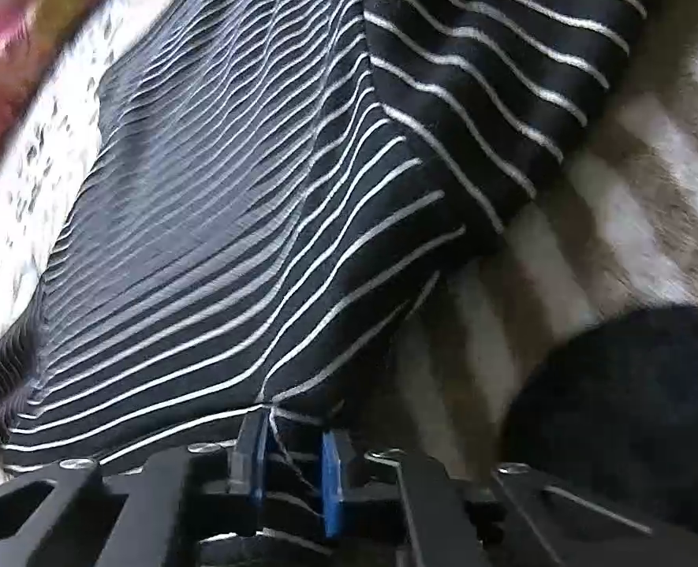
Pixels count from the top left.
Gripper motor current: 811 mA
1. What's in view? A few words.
Striped garment, patterned fabrics, dark rounded object, gripper
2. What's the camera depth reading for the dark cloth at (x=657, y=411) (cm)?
11
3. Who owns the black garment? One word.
Unknown
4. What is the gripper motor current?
The gripper motor current is 811 mA.
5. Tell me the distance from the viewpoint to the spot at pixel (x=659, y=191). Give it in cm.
12
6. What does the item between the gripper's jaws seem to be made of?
It seems to be made of thin, soft fabric.
